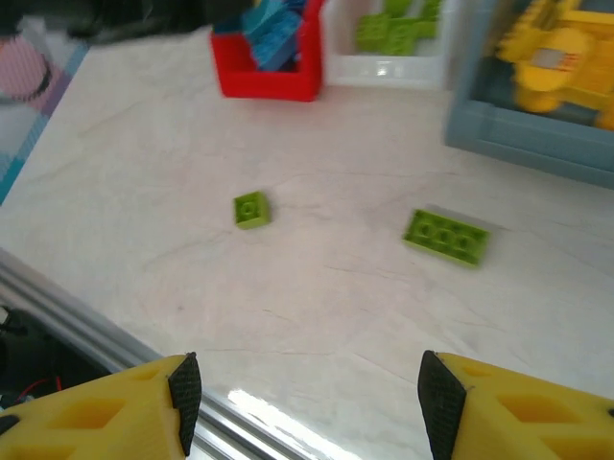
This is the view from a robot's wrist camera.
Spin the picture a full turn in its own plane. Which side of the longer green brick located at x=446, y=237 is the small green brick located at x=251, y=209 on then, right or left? left
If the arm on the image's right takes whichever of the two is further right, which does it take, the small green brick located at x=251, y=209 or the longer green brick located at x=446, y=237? the longer green brick
